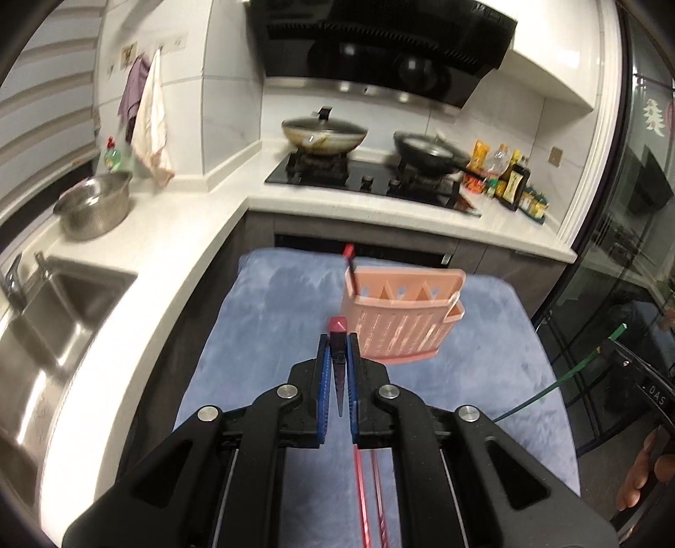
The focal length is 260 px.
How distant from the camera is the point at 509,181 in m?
0.947

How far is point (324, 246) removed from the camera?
0.819 m

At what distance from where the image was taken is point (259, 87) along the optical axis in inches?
35.47

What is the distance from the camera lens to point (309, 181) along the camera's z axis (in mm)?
815

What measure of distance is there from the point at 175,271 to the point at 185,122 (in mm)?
462

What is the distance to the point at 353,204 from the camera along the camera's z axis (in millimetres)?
730

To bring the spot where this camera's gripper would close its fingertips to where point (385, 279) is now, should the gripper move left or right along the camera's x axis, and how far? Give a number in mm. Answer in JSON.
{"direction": "right", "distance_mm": 68}

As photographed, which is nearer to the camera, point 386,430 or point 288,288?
point 386,430

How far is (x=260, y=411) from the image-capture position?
6.3 centimetres

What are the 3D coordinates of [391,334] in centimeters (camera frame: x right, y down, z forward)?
(7.6, 8.7, 36.0)

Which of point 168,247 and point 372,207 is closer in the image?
point 168,247

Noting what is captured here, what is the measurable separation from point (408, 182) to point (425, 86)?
0.471m

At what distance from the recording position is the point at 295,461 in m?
0.270

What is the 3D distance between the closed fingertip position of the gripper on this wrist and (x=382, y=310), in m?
0.200

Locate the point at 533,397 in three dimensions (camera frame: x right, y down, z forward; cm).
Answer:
(37.2, 23.6, 34.8)

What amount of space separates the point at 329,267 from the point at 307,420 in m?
0.516

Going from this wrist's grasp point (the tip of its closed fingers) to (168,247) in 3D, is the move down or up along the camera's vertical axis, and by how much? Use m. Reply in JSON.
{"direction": "up", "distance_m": 0.091}

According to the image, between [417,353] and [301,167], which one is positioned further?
[301,167]

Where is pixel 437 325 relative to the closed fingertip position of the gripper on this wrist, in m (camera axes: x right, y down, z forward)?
(0.148, 0.043, 0.233)

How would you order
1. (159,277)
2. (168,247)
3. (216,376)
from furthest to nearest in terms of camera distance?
(168,247) → (159,277) → (216,376)

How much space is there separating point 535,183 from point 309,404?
1.557 meters

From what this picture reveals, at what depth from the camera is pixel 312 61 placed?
796 millimetres

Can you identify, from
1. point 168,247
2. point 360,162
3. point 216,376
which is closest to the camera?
point 216,376

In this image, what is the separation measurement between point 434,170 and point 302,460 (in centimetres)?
95.2

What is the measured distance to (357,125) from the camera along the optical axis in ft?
2.891

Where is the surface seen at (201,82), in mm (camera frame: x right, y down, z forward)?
(-368, -514, 484)

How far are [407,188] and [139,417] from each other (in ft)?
3.283
